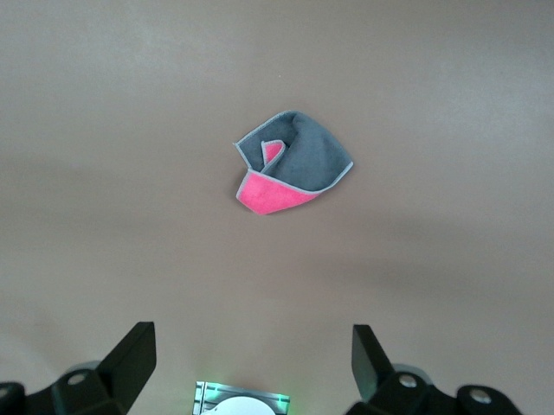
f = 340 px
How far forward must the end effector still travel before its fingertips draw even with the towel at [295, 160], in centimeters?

38.9 centimeters.

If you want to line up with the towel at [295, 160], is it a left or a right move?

Right.

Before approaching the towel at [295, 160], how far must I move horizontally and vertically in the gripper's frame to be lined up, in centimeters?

Right: 4.1 centimeters and up: 9.3 centimeters.

